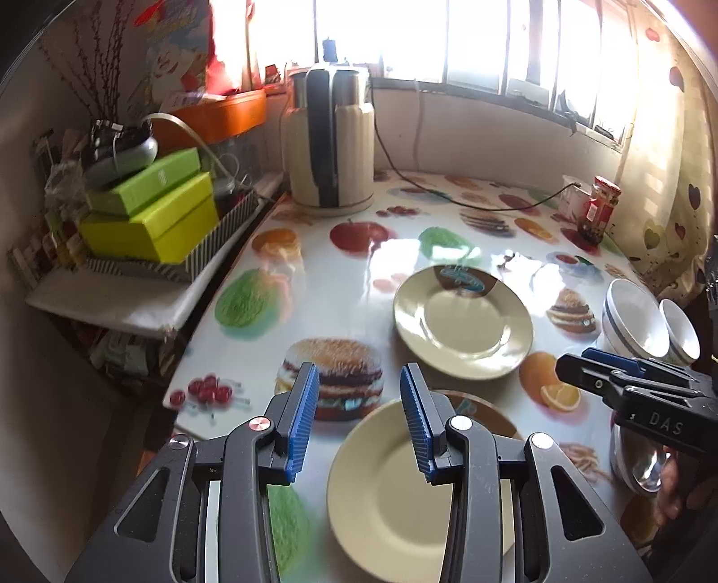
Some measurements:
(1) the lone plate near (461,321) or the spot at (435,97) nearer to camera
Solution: The lone plate near (461,321).
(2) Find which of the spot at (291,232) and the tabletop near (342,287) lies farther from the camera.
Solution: The spot at (291,232).
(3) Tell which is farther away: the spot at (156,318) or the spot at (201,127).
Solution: The spot at (201,127).
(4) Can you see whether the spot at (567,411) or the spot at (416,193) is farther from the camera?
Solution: The spot at (416,193).
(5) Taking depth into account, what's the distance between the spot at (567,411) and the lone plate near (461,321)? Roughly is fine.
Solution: 15 cm.
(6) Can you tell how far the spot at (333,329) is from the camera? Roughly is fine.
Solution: 27 cm.
